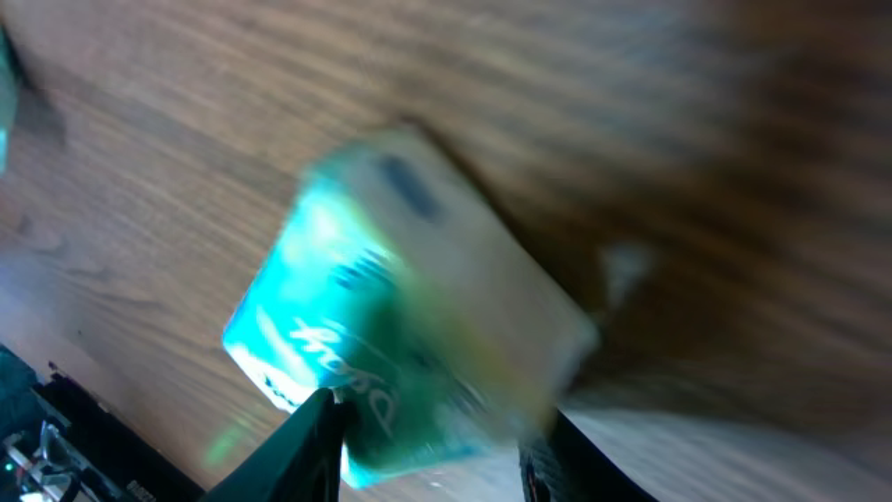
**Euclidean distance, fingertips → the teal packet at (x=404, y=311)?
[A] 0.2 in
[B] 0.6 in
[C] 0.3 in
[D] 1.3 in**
[D] 1.3 in

